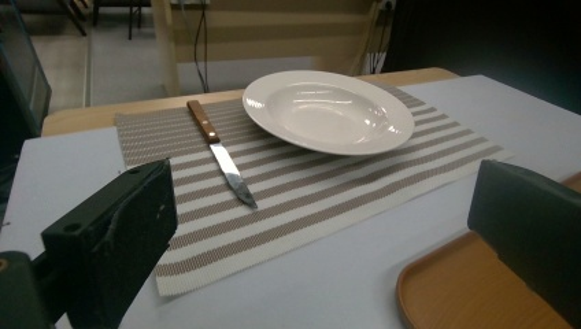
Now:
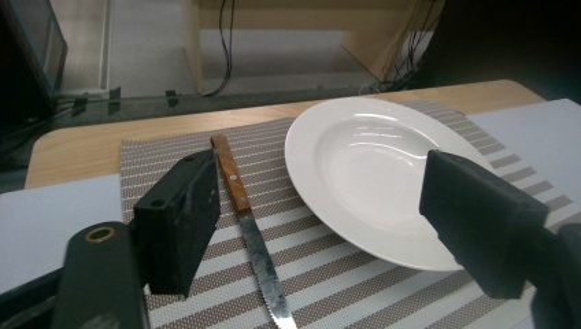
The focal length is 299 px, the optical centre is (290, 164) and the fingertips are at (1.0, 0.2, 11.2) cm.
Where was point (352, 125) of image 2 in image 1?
[298, 89]
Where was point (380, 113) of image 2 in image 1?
[320, 81]
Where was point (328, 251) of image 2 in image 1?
[279, 162]
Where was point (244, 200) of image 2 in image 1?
[213, 133]
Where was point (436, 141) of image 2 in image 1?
[365, 95]
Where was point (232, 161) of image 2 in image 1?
[204, 114]
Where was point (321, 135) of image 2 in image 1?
[273, 93]
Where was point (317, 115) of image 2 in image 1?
[268, 82]
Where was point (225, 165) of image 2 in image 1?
[198, 116]
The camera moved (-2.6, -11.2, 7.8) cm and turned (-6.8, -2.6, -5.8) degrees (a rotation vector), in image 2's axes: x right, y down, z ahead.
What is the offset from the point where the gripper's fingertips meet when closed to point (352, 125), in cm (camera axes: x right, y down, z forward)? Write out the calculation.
In image 1: (298, 89)
Lens distortion: small
Corrected for the turn = (298, 89) rotated by (6.8, 2.6, 5.8) degrees = (322, 52)
Shift in y = 52 - 125 = -73 px
Pixels from centre = 52 - 164 = -112 px
Depth = (focal length × move down - pixels from centre × move ahead) / shift = (299 × (-11.2) - (-112) × 7.8) / (-73) = (-3348.8 - (-873.6)) / (-73) = -2475.2 / (-73) = 33.9 cm
Right of the camera = (x - centre x) × depth / focal length = (352 - 290) × 33.9 / 299 = 7.0 cm
Down from the camera = (y - centre y) × depth / focal length = (125 - 164) × 33.9 / 299 = -4.4 cm
Offset = (right, down, depth) - fingertips = (7.0, -4.4, 33.9) - (1.0, 0.2, 11.2) = (6.0, -4.6, 22.7) cm
Between the fingers? no
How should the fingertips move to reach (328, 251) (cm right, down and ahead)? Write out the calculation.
In image 1: (279, 162)
Lens distortion: small
Corrected for the turn = (279, 162) rotated by (6.8, 2.6, 5.8) degrees = (295, 126)
Shift in y = 126 - 251 = -125 px
Pixels from centre = 126 - 164 = -38 px
Depth = (focal length × move down - pixels from centre × move ahead) / shift = (299 × (-11.2) - (-38) × 7.8) / (-125) = (-3348.8 - (-296.4)) / (-125) = -3052.4 / (-125) = 24.4 cm
Right of the camera = (x - centre x) × depth / focal length = (328 - 290) × 24.4 / 299 = 3.1 cm
Down from the camera = (y - centre y) × depth / focal length = (251 - 164) × 24.4 / 299 = 7.1 cm
Offset = (right, down, depth) - fingertips = (3.1, 7.1, 24.4) - (1.0, 0.2, 11.2) = (2.1, 6.9, 13.2) cm
Between the fingers? no
